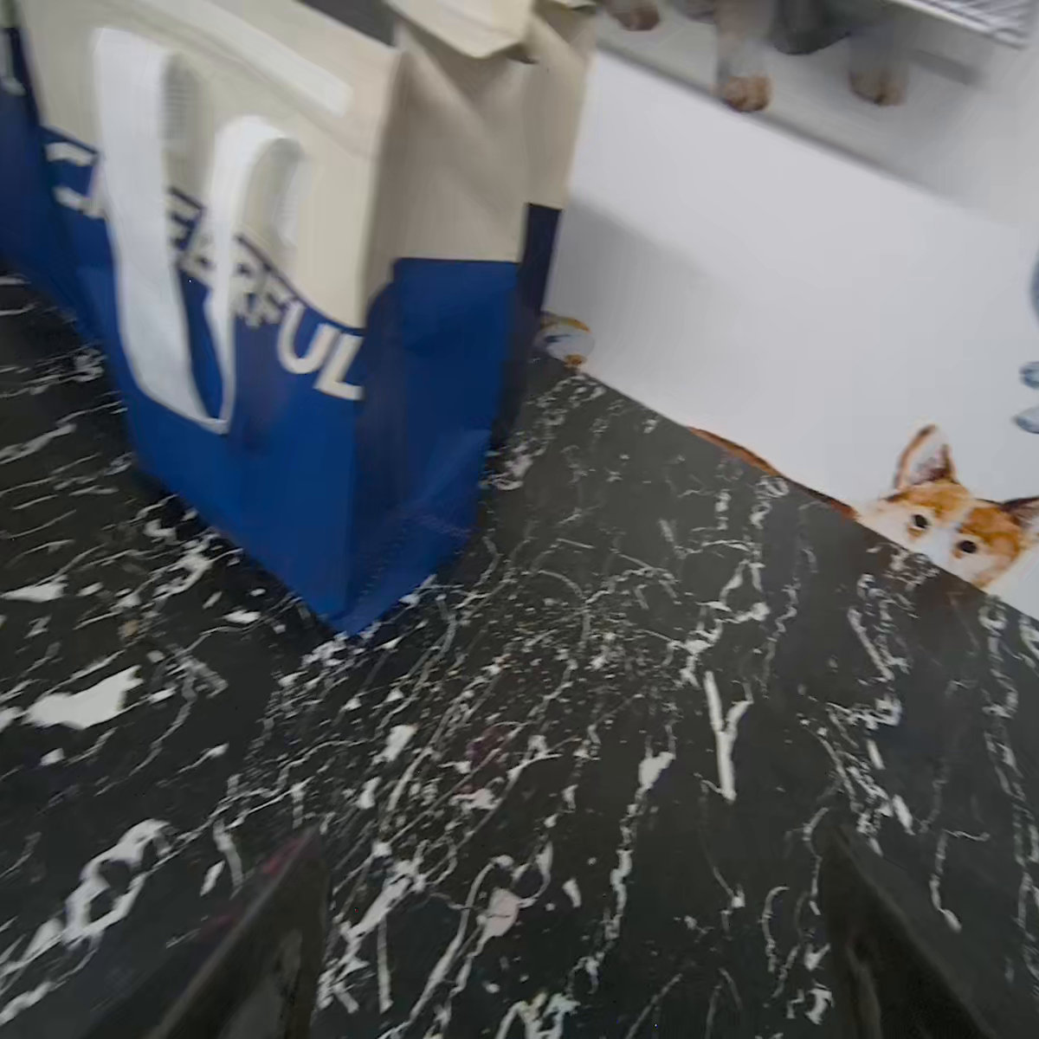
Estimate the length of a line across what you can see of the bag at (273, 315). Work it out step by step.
Physical size ≈ 21.5 cm
Endpoints: (96, 315), (511, 315)
Size in the image = 511 - 96 = 415 px
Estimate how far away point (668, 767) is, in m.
0.333
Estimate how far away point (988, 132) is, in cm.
41.9
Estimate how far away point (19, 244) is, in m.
0.430
